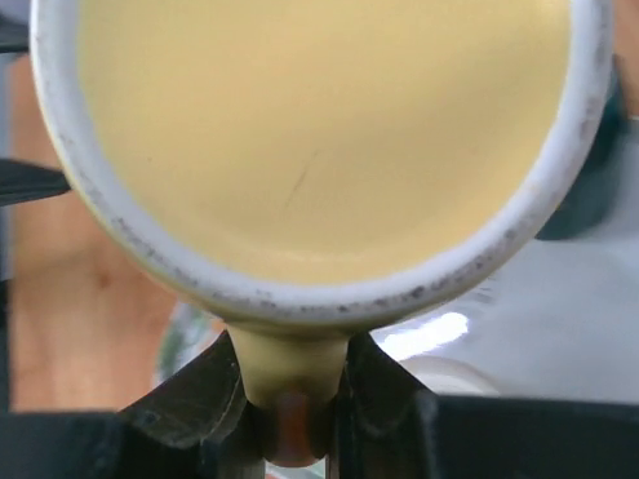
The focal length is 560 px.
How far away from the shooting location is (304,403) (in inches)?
3.70

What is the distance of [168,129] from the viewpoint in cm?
6.4

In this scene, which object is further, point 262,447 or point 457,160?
point 262,447

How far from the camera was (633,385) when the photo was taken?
1.081 feet

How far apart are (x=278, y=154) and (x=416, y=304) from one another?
24 millimetres

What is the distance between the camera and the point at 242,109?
0.215 ft

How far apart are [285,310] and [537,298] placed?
33.5cm

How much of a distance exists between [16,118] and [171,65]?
0.683 metres

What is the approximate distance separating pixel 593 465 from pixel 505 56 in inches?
1.93

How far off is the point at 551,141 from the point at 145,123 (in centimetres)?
4.8

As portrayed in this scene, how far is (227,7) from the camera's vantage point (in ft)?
0.215

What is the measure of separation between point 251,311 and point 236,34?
0.033 meters

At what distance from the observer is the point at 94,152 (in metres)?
0.063

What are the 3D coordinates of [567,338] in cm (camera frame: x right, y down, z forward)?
(15.4, 6.2, 35.0)

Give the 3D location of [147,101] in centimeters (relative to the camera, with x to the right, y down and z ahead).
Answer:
(-2.0, -1.6, 6.4)

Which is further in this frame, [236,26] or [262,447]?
[262,447]

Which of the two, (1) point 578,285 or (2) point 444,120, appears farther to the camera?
(1) point 578,285

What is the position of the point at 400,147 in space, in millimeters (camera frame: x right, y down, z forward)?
(10, -11, 66)

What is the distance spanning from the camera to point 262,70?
0.066 m

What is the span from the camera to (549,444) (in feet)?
0.110

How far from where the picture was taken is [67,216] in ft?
1.826

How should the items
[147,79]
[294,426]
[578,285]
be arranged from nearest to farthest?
[147,79] < [294,426] < [578,285]

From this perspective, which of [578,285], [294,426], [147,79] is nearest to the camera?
[147,79]
